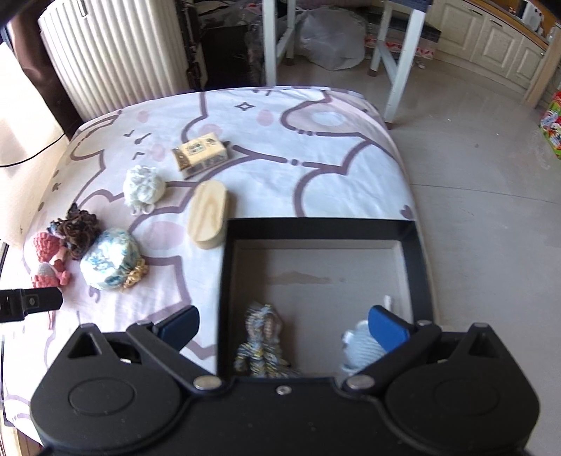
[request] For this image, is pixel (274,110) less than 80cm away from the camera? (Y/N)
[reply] Y
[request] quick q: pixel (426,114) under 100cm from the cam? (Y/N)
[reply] Y
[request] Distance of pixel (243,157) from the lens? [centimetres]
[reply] ~38.5cm
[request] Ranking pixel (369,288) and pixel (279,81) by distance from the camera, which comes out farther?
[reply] pixel (279,81)
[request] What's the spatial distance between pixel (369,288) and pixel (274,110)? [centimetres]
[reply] ~35.5cm
